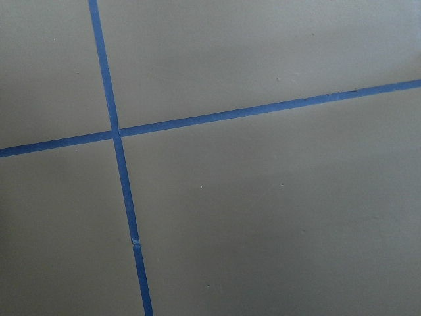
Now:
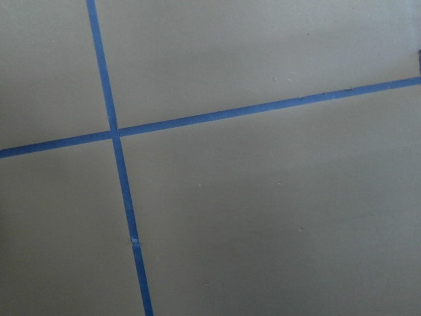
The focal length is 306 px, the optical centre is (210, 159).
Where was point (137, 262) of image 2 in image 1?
[138, 263]
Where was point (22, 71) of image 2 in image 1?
[23, 69]
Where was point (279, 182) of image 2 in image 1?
[281, 184]
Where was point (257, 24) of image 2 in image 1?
[261, 23]
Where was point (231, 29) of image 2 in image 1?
[234, 28]
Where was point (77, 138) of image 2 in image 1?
[78, 138]
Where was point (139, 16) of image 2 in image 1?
[141, 15]
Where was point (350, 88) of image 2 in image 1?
[355, 89]
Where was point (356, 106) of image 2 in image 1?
[361, 107]
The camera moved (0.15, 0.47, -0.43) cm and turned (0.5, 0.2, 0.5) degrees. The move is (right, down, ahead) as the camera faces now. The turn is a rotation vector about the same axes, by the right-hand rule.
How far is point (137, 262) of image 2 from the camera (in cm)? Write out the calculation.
Match in image 1: (138, 263)
Lens distortion: small
Corrected for the turn = (138, 263) rotated by (-0.5, -0.2, -0.5) degrees = (138, 267)
Disparity in y = 267 - 262 = 5 px, too small to triangulate
Depth ~ 37.6 cm
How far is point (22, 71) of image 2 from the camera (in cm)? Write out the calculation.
Match in image 1: (23, 69)
Lens distortion: small
Corrected for the turn = (23, 69) rotated by (-0.5, -0.2, -0.5) degrees = (21, 73)
Disparity in y = 73 - 71 = 2 px, too small to triangulate
Depth ~ 36.8 cm
